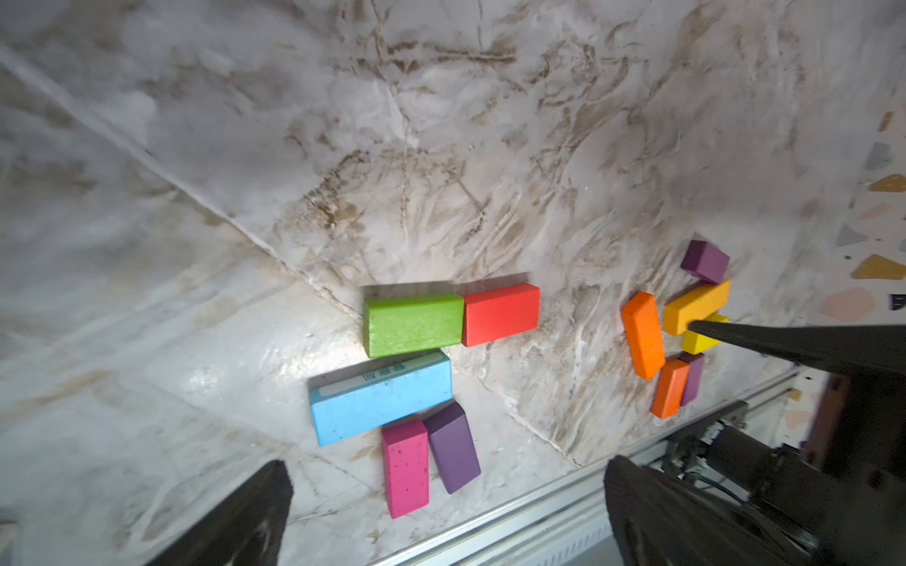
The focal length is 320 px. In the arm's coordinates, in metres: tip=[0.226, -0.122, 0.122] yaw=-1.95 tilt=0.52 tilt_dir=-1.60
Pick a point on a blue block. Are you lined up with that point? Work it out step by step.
Blue block: at (354, 405)
Spot straight below the gripper: (361, 339)
Gap right in the image ≈ -0.009 m
Gap up in the image ≈ -0.035 m
Image right, in the arm's axes = (cos(yaw), sin(yaw)) = (cos(-1.95), sin(-1.95)) = (-0.370, -0.929)
Image up, in the arm's axes = (-sin(yaw), cos(yaw)) = (0.929, -0.370)
Move = gap right * image right + gap up * image up = -0.009 * (-0.370, -0.929) + (-0.035) * (0.929, -0.370) = (-0.029, 0.021) m
Target = tip + move = (0.226, -0.122) + (-0.029, 0.021) = (0.197, -0.101) m
Length of the move = sqrt((-0.029)^2 + 0.021^2) = 0.036 m
Lined up (within 0.02 m)? 0.036 >= 0.02, so no
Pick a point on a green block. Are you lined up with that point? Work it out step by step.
Green block: at (410, 323)
Spot straight below the gripper: (361, 339)
Gap right in the image ≈ 0.027 m
Gap up in the image ≈ 0.006 m
Image right, in the arm's axes = (cos(yaw), sin(yaw)) = (cos(-1.95), sin(-1.95)) = (-0.370, -0.929)
Image up, in the arm's axes = (-sin(yaw), cos(yaw)) = (0.929, -0.370)
Move = gap right * image right + gap up * image up = 0.027 * (-0.370, -0.929) + 0.006 * (0.929, -0.370) = (-0.004, -0.027) m
Target = tip + move = (0.226, -0.122) + (-0.004, -0.027) = (0.222, -0.149) m
Length of the move = sqrt((-0.004)^2 + (-0.027)^2) = 0.027 m
Lined up (within 0.02 m)? 0.027 >= 0.02, so no
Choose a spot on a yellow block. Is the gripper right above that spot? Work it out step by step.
Yellow block: at (703, 301)
Spot straight below the gripper: (361, 339)
Gap right in the image ≈ 0.349 m
Gap up in the image ≈ -0.031 m, ignoring height (the point only appears above the landing spot because of the viewpoint)
Image right, in the arm's axes = (cos(yaw), sin(yaw)) = (cos(-1.95), sin(-1.95)) = (-0.370, -0.929)
Image up, in the arm's axes = (-sin(yaw), cos(yaw)) = (0.929, -0.370)
Move = gap right * image right + gap up * image up = 0.349 * (-0.370, -0.929) + (-0.031) * (0.929, -0.370) = (-0.158, -0.313) m
Target = tip + move = (0.226, -0.122) + (-0.158, -0.313) = (0.068, -0.435) m
Length of the move = sqrt((-0.158)^2 + (-0.313)^2) = 0.351 m
Lined up (within 0.02 m)? 0.351 >= 0.02, so no
